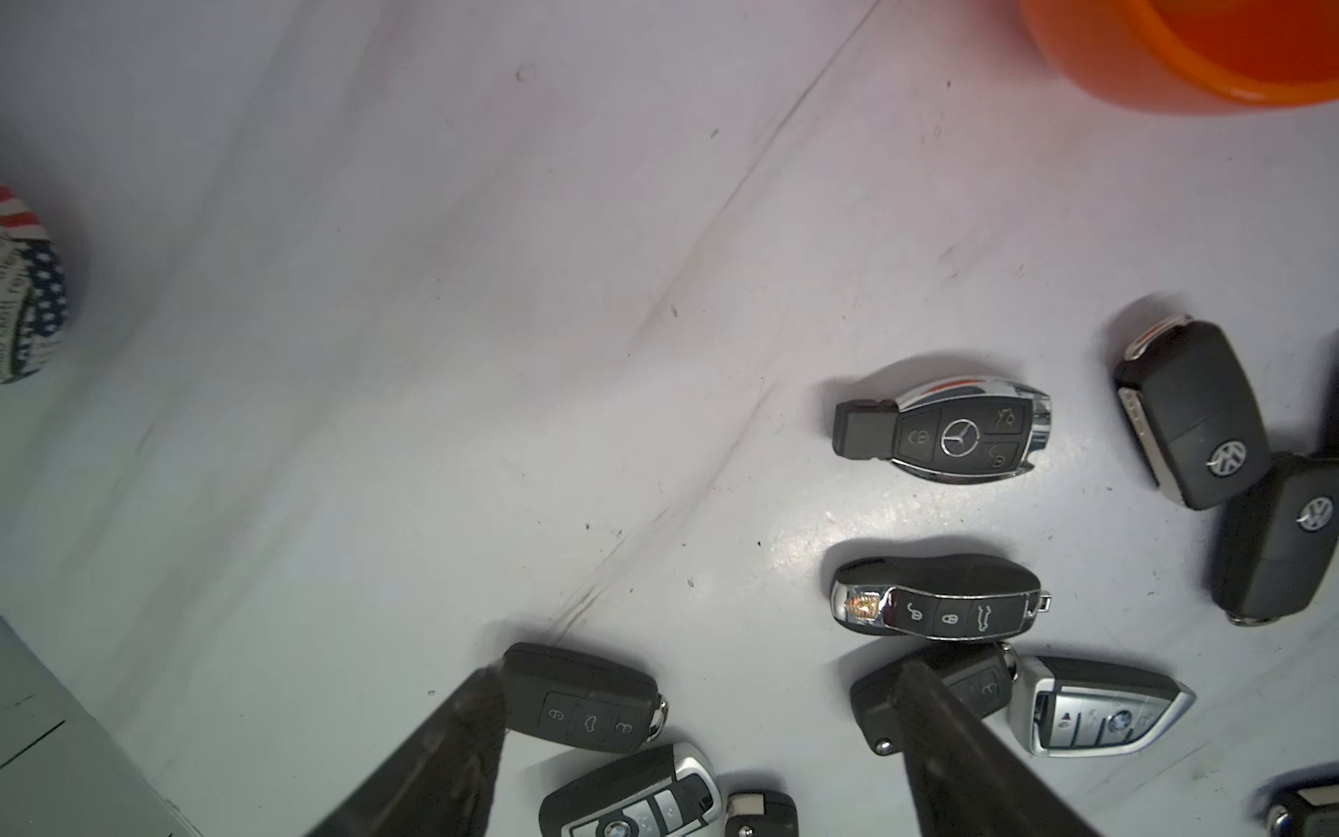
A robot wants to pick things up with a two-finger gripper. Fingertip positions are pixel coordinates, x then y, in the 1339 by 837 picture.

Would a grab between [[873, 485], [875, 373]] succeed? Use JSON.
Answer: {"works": true}

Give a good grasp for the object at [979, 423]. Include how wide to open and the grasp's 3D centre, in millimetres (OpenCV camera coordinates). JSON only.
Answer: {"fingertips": [[920, 503], [945, 343]], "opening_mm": 57, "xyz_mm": [88, 3, 170]}

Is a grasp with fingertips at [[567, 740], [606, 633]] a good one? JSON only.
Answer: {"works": true}

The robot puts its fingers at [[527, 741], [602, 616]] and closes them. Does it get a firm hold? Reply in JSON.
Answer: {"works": true}

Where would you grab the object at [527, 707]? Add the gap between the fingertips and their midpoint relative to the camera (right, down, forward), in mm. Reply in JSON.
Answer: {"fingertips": [[572, 752], [613, 621]], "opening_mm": 65, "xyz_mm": [-40, 105, 194]}

